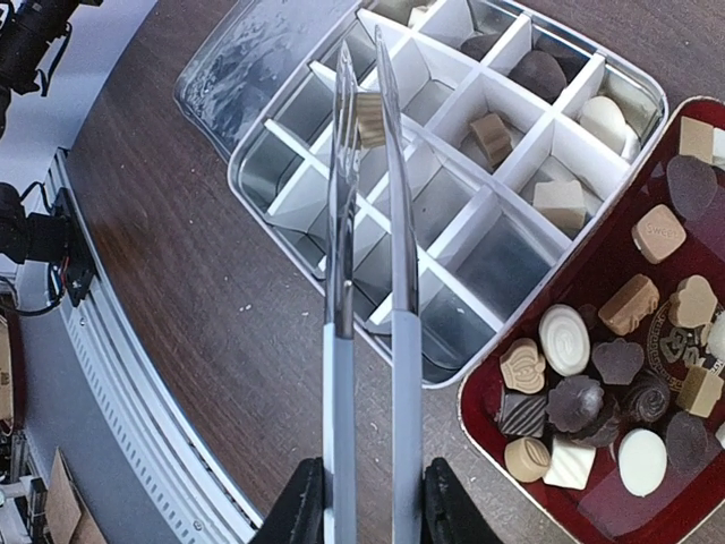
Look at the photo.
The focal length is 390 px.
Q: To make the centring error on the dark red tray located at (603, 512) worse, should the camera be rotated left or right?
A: left
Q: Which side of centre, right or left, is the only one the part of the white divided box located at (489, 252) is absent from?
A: left
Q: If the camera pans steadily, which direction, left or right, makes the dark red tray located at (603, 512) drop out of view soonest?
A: left
